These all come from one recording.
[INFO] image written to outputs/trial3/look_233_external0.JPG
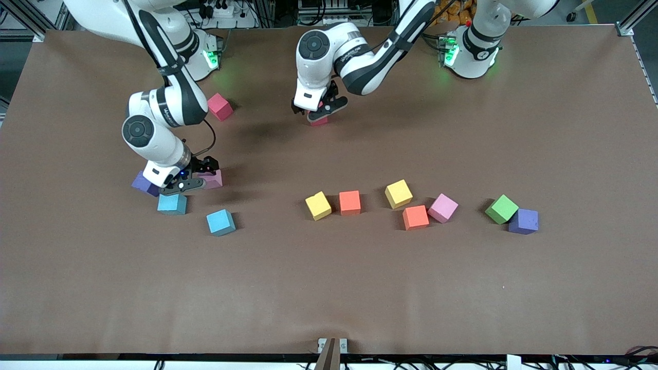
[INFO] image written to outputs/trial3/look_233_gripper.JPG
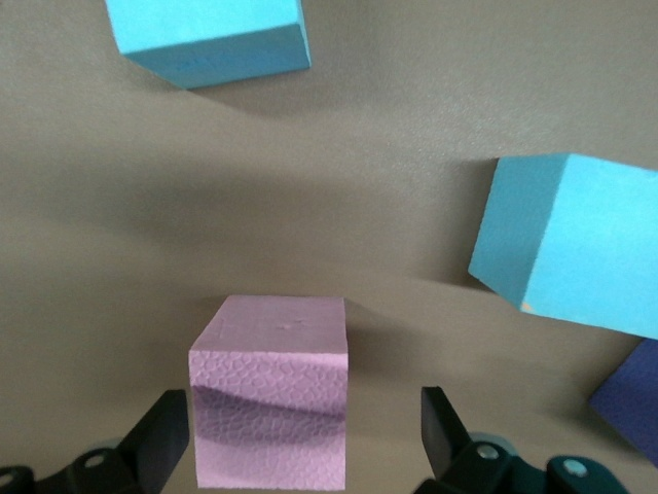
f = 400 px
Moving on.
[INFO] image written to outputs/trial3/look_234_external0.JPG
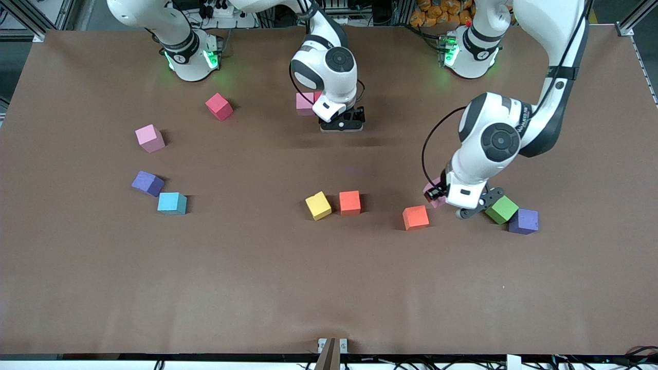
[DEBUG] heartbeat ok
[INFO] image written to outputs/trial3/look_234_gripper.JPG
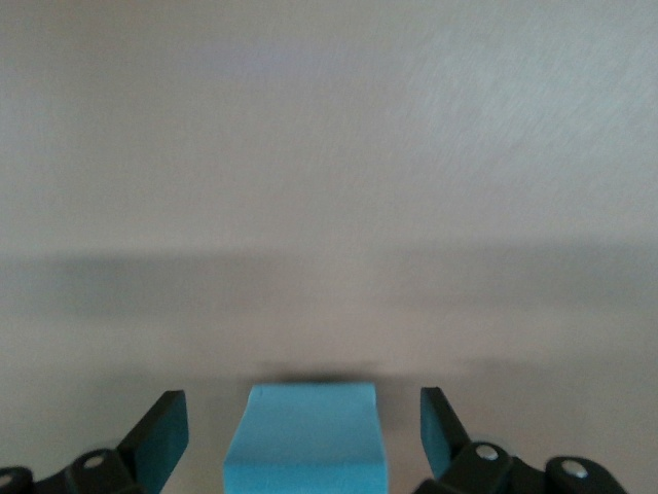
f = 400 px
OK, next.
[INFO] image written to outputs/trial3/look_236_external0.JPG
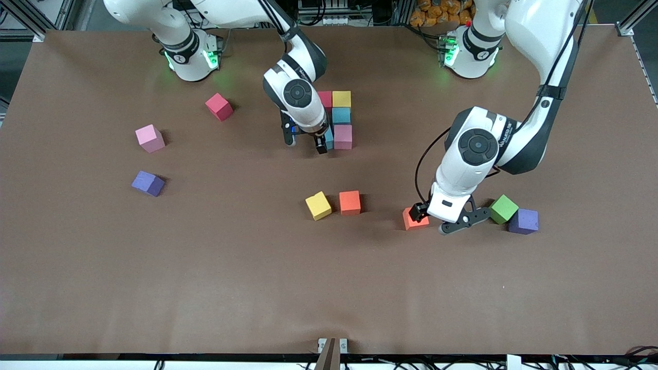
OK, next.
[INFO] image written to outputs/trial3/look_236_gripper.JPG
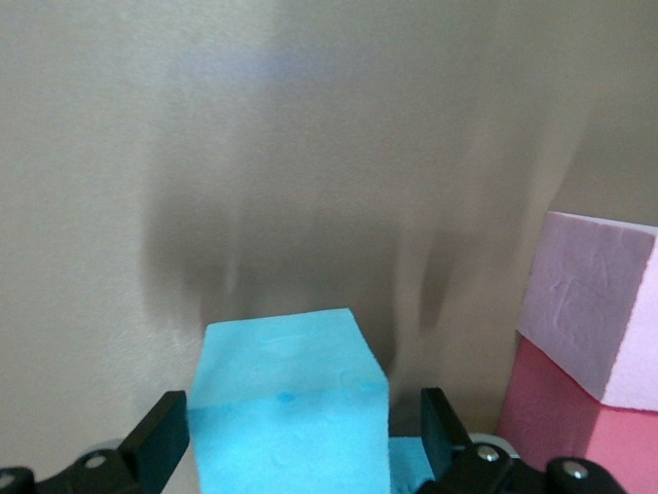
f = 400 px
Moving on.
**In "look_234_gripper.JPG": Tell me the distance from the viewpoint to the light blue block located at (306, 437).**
Close to 15.4 centimeters.

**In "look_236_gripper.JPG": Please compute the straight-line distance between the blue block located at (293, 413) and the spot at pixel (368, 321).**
Just about 7.0 centimeters.

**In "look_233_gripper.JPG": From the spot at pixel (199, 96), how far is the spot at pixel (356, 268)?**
Around 11.0 centimeters.

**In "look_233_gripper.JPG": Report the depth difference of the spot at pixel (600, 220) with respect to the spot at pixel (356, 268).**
-6.3 centimeters, approximately.

